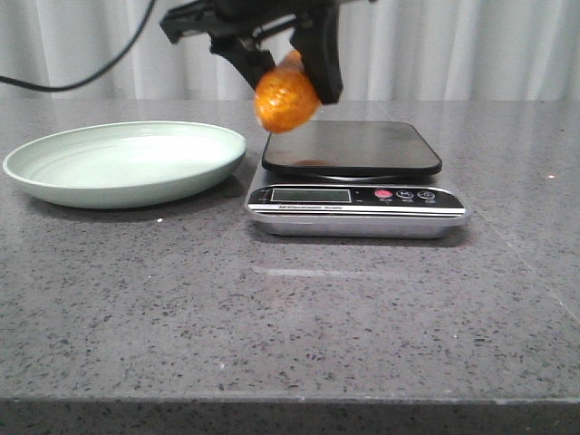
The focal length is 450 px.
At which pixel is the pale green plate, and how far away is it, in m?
(91, 164), 0.442 m
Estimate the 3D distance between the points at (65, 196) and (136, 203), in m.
0.047
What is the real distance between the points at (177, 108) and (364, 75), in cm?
33.9
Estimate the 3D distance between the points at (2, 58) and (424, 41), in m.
0.736
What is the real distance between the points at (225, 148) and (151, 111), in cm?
38.7
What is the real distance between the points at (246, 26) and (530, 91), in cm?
64.7
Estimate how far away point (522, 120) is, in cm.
77.8
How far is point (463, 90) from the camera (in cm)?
75.2
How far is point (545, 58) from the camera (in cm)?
73.2
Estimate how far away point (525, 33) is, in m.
0.771
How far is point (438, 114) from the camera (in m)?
0.820
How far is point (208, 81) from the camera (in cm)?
81.5
